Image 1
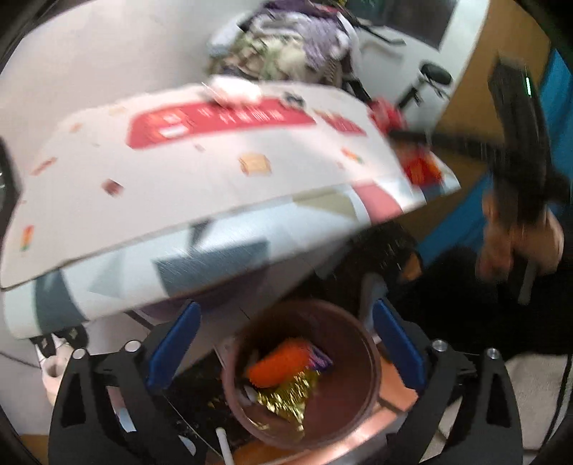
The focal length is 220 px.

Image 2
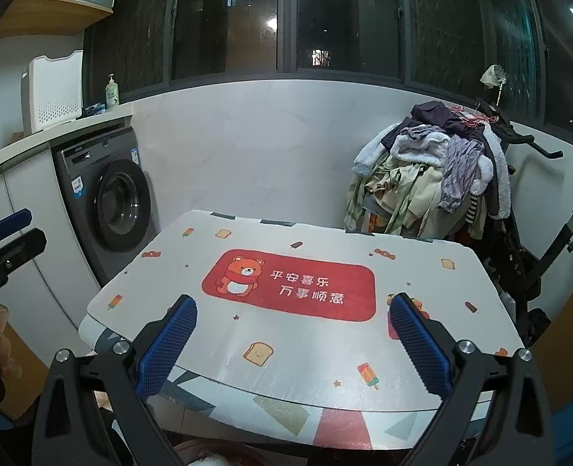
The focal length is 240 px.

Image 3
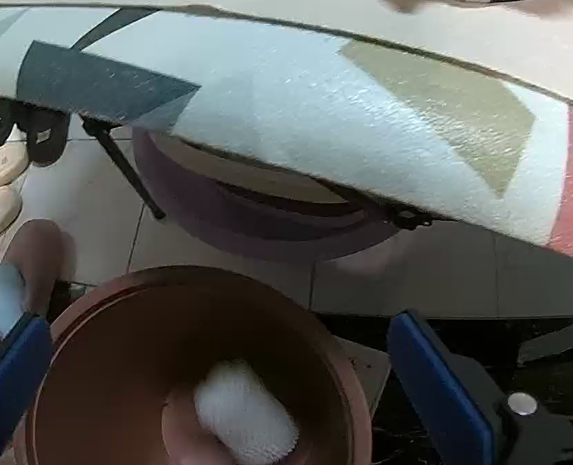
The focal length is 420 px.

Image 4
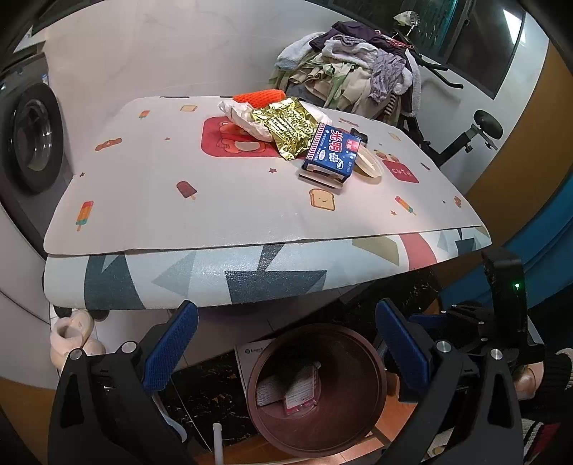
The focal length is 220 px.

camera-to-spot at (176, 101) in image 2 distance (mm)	1083
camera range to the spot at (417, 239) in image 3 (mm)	648
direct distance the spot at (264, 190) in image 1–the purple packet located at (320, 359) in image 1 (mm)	373
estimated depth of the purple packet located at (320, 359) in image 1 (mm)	422
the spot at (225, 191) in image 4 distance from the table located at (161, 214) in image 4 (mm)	95
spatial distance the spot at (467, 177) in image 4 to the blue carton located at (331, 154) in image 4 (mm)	1410
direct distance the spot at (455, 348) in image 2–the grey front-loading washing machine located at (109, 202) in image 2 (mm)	1419
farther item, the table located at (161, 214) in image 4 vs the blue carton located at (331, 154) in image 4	blue carton
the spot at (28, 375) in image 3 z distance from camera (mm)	87
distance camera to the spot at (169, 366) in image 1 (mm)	73
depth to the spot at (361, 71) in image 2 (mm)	1165
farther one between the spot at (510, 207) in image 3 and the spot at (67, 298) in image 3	spot at (67, 298) in image 3
